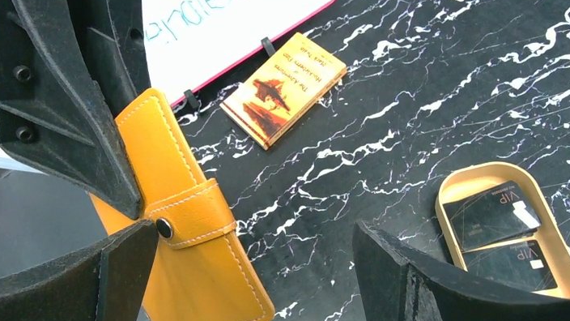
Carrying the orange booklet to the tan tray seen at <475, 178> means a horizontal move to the right in the frame.
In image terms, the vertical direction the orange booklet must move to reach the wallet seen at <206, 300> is down.
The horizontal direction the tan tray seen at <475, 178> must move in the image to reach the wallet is left.
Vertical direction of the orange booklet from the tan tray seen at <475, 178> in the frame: up
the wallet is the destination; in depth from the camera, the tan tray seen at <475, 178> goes closer
